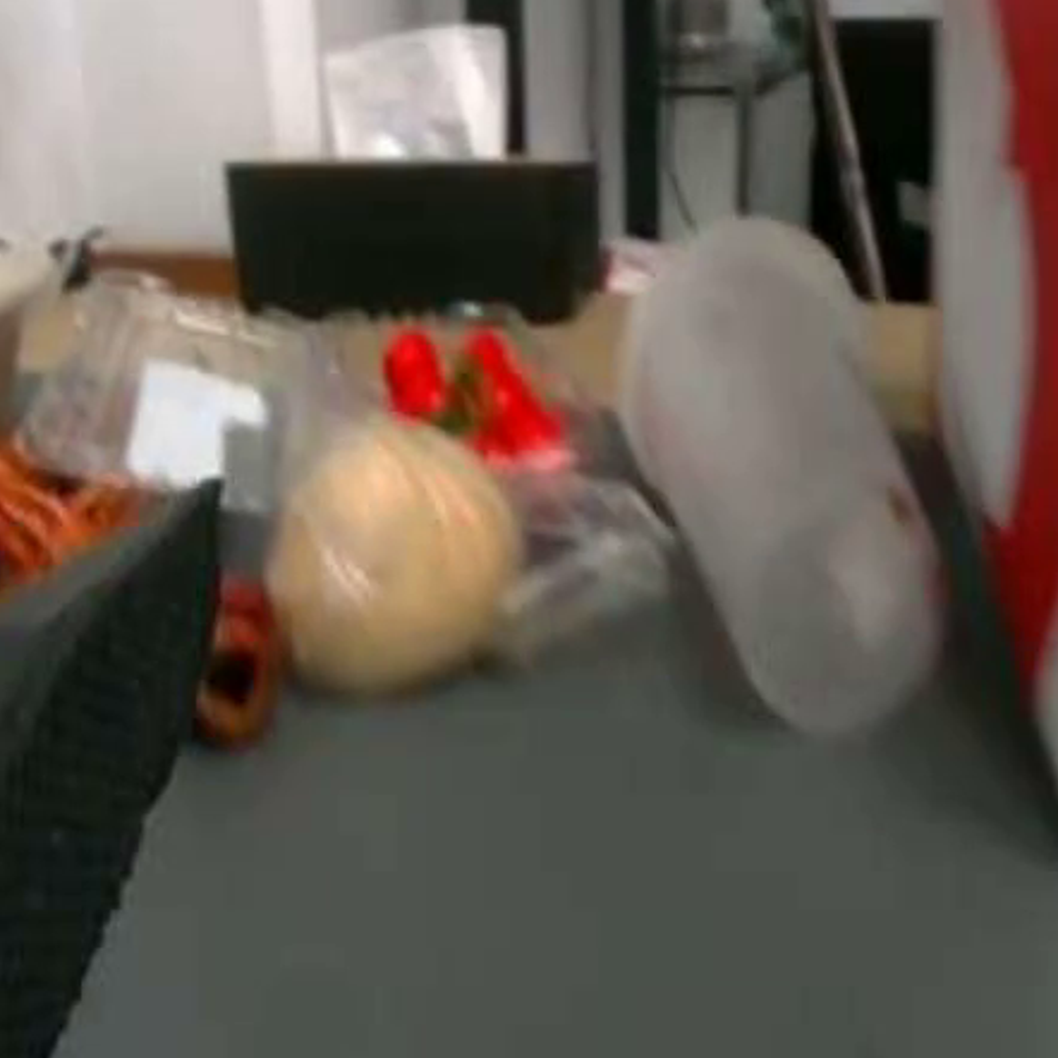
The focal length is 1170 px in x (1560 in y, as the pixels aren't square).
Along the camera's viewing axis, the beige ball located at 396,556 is 337 mm out.
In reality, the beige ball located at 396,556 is 68 mm wide.
